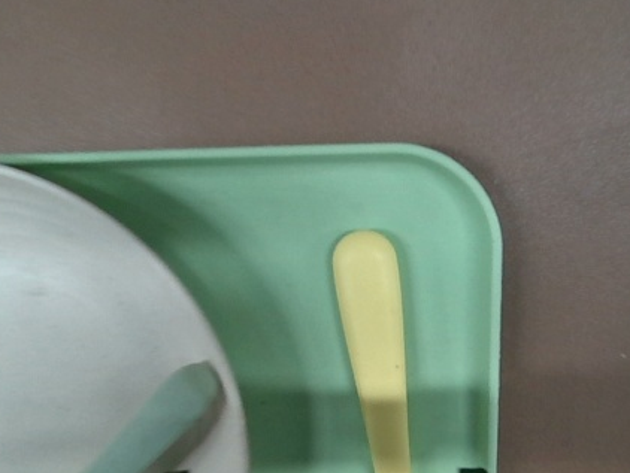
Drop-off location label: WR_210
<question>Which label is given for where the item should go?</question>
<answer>WR_210</answer>
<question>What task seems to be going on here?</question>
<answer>Arranging or picking up tableware</answer>
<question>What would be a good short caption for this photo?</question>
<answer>Utensil handles and a dish on a tray</answer>
<question>Hey, which is nearer the camera, pixel column 242, row 351 or pixel column 593, row 54?</question>
<answer>Pixel column 593, row 54.</answer>
<question>Can you tell how far the point @ column 388, row 412 is from the camera? (in cm)</question>
<answer>About 20.0 centimetres.</answer>
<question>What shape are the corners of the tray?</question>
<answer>Rounded</answer>
